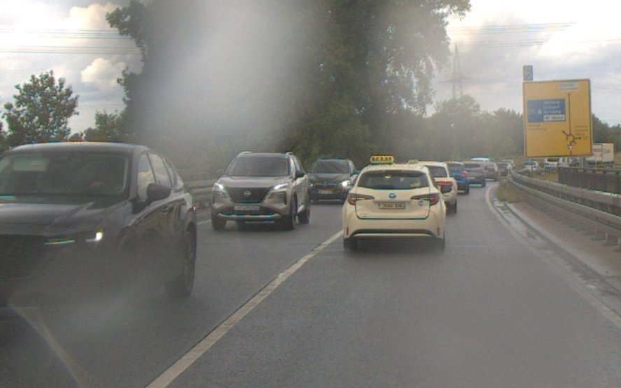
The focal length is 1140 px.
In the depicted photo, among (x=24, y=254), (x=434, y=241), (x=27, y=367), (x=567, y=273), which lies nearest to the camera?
(x=27, y=367)

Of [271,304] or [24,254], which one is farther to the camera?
[271,304]

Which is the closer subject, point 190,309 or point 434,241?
point 190,309

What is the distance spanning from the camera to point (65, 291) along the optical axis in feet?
34.3

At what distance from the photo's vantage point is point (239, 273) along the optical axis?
15.5 metres

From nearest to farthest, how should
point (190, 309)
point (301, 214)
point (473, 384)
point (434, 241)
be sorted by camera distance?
point (473, 384)
point (190, 309)
point (434, 241)
point (301, 214)

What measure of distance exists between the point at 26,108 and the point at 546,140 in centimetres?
3383

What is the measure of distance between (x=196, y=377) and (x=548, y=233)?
15517 millimetres

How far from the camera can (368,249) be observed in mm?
19465

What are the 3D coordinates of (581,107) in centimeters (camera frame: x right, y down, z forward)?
(1636, -496, 6747)

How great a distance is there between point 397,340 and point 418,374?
1.57 metres

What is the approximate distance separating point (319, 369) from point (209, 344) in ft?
5.02

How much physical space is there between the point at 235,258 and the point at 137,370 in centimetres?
941

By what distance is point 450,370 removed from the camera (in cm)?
837

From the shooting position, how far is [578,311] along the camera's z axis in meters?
11.4

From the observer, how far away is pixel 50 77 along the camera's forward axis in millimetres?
78234

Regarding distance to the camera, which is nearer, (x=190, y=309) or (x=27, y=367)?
(x=27, y=367)

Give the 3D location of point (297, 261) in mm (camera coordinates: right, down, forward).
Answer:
(-197, 980, 17299)

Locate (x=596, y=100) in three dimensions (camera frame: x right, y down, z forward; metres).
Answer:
(17.24, -5.39, 67.25)

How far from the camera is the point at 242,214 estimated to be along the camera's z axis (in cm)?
2572

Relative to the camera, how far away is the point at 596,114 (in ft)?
221

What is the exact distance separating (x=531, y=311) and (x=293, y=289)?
355cm

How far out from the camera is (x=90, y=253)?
10.5m
